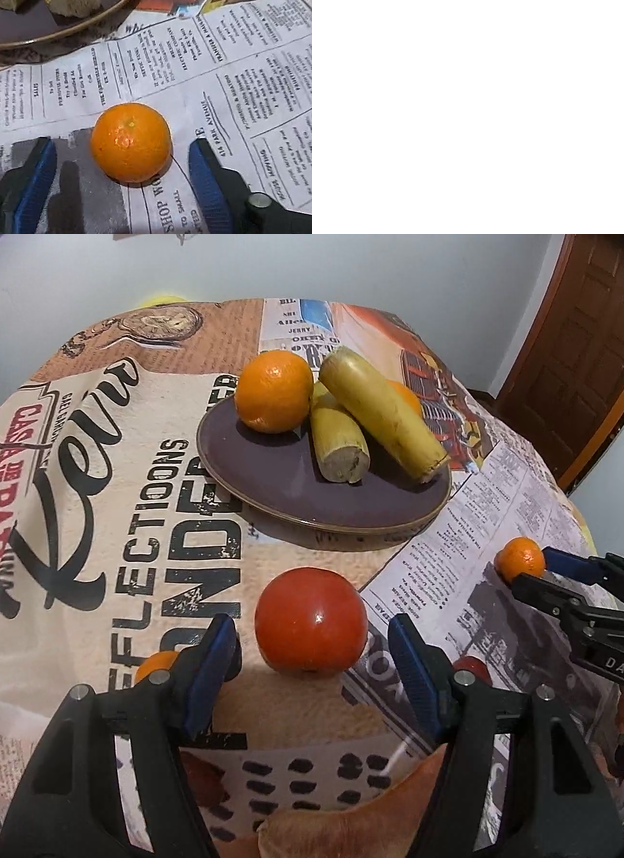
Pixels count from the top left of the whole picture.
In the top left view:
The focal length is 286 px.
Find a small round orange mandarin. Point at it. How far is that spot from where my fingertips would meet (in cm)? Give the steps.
Where the fingertips would meet: at (122, 154), depth ≈ 12.9 cm
Small round orange mandarin: at (130, 142), depth ≈ 11.8 cm
Forward = object depth − fingertip depth = 11.8 − 12.9 = -1.1 cm
Right of the fingertips ≈ 0.3 cm
Down from the fingertips ≈ -0.9 cm
Straight-line distance = √(forward² + right² + down²) = √((-1.1)² + 0.3² + (-0.9)²) = 1.5 cm
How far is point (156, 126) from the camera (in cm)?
12.3
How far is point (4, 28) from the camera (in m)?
0.199
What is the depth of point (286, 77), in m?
0.152
